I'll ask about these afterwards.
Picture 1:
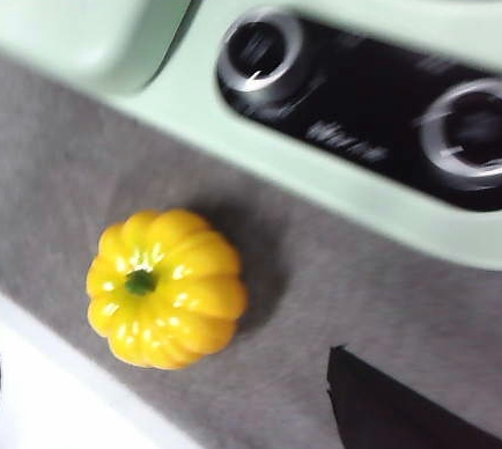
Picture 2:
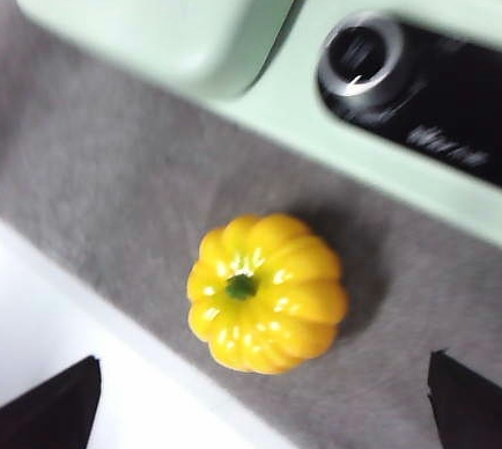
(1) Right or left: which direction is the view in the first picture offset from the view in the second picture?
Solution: Right
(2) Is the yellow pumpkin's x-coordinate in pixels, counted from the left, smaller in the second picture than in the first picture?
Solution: No
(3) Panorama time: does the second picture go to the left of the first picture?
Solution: Yes
